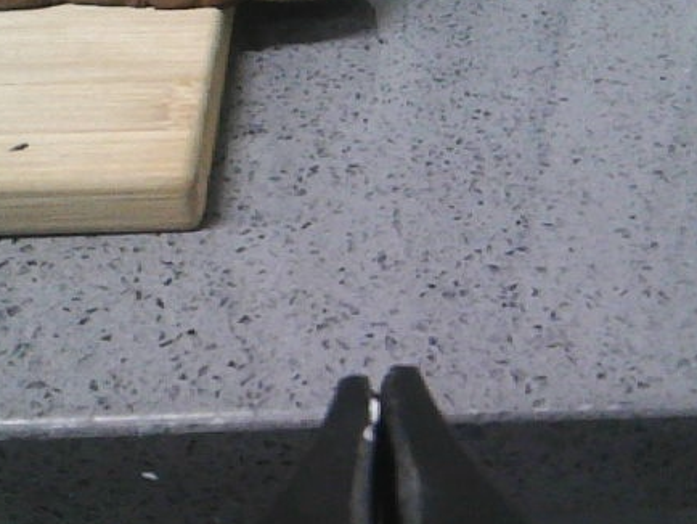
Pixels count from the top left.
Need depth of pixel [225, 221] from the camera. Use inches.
7.8in
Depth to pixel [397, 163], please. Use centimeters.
21.4cm
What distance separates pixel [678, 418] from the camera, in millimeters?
158mm
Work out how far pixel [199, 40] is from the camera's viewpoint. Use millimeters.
230mm
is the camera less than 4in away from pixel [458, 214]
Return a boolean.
false
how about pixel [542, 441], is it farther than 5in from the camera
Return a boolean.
true
